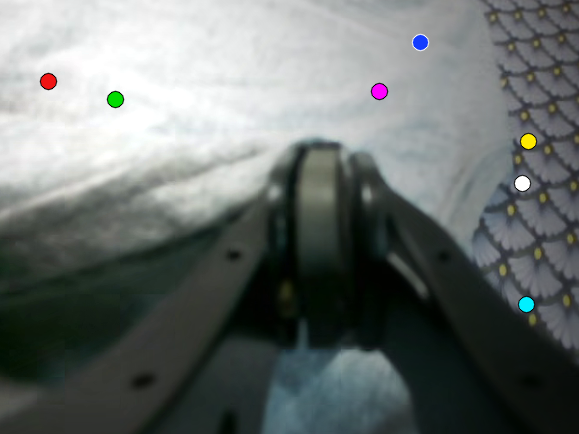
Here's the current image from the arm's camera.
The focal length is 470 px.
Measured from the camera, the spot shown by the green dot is 23.1 cm away.
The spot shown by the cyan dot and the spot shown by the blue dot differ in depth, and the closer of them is the spot shown by the cyan dot.
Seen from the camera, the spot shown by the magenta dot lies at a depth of 26.7 cm.
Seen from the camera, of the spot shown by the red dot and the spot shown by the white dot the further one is the spot shown by the white dot.
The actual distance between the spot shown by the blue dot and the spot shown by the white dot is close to 11.1 cm.
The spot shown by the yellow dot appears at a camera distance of 28.0 cm.
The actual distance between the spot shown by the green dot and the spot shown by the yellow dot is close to 23.4 cm.
